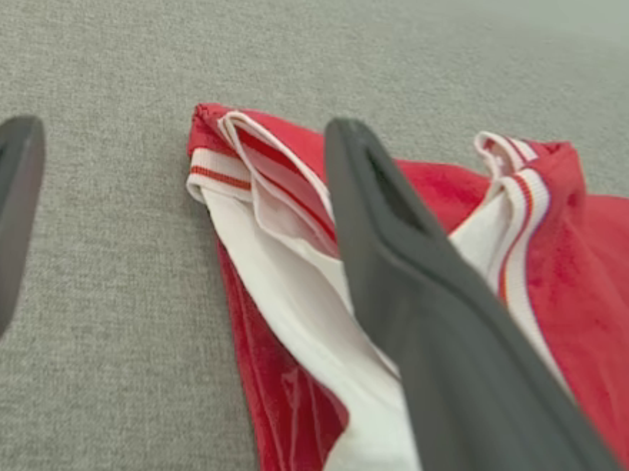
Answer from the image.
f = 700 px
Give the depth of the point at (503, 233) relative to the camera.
8.1 inches.
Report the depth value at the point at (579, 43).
21.3 inches.
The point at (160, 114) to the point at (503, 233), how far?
5.2 inches.
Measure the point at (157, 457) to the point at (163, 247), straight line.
2.6 inches.
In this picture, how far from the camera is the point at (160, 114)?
10.4 inches.
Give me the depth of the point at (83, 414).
7.2 inches.
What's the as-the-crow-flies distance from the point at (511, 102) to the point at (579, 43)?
7.1 inches.
